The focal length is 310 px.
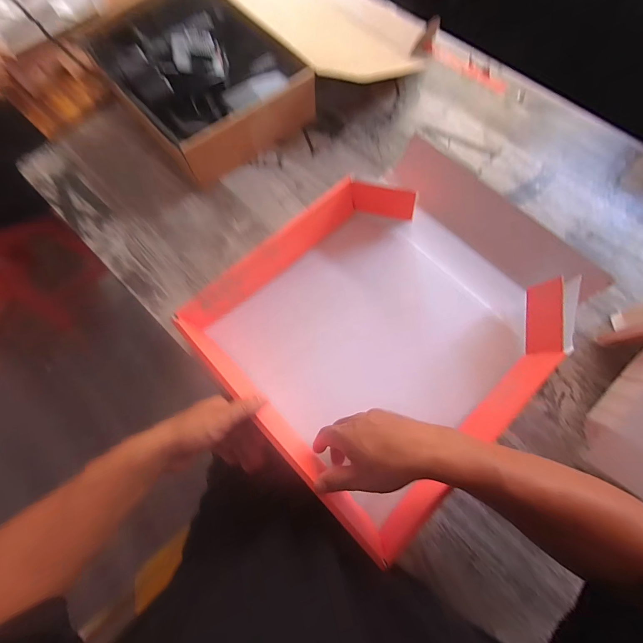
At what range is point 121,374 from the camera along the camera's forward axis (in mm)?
1340

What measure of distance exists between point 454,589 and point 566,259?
440 millimetres

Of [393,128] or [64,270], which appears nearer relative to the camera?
[393,128]

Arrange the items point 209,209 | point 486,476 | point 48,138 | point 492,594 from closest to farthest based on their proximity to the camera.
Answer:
point 486,476
point 492,594
point 209,209
point 48,138

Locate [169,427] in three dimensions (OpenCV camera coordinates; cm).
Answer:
(-15.7, 10.9, 32.5)

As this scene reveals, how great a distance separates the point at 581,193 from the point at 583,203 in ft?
0.07

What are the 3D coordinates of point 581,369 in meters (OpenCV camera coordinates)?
(0.362, 0.066, 0.437)

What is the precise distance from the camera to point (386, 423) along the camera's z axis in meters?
0.32

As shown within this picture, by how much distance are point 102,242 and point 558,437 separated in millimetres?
736

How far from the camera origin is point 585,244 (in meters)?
0.50

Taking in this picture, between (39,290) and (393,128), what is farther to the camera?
(39,290)

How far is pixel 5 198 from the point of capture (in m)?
1.15

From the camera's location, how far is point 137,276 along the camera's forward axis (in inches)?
19.68

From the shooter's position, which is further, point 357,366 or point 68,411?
point 68,411

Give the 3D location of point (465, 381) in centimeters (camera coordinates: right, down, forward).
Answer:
(20.6, 8.5, 44.8)

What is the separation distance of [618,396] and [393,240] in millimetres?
351

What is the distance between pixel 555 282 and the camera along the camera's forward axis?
396mm

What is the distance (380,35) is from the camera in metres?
0.66

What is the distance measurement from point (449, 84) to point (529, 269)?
43.2cm

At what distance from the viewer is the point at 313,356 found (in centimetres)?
47.4

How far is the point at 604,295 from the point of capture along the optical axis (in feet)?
1.52

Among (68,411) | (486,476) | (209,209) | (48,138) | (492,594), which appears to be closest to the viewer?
(486,476)

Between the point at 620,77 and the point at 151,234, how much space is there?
133.0 cm
